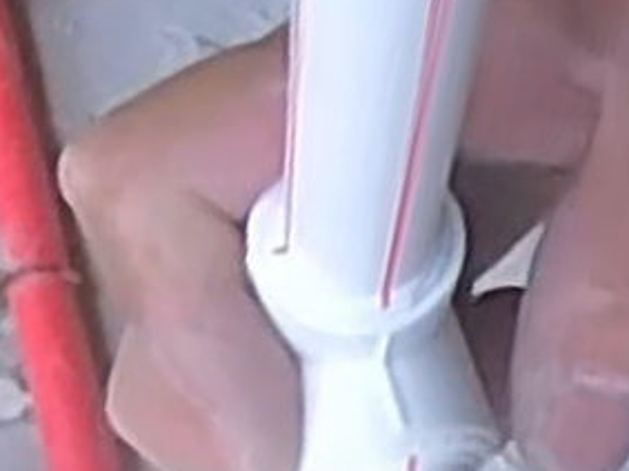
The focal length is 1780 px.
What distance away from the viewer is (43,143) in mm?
561

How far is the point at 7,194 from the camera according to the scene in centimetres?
54.3

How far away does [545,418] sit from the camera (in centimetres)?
26.6

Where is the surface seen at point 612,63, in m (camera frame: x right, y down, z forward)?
(0.042, -0.024, 0.257)

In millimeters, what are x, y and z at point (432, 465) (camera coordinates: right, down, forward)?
(16, 32, 249)

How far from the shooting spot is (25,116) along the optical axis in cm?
56.4

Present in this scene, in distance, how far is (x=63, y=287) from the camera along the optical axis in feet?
1.724

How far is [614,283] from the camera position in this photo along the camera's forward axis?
0.261m

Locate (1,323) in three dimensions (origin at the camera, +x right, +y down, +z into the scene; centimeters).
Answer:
(-9.6, 2.7, 54.2)

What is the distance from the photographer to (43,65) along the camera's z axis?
1.946ft

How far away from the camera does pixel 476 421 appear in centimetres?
25.4

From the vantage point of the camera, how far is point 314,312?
24.2 centimetres
